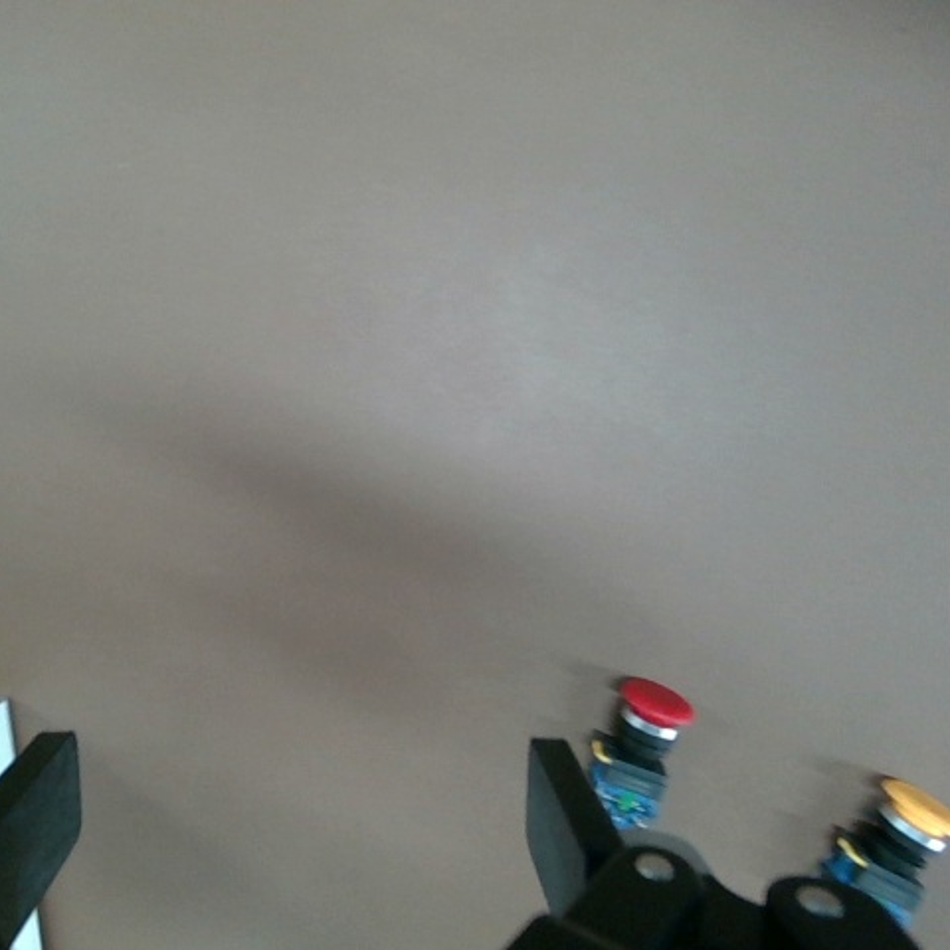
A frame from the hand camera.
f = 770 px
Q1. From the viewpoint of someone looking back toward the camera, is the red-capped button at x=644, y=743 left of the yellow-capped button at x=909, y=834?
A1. no

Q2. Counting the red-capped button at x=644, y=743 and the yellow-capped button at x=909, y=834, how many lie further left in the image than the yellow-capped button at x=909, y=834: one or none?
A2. one

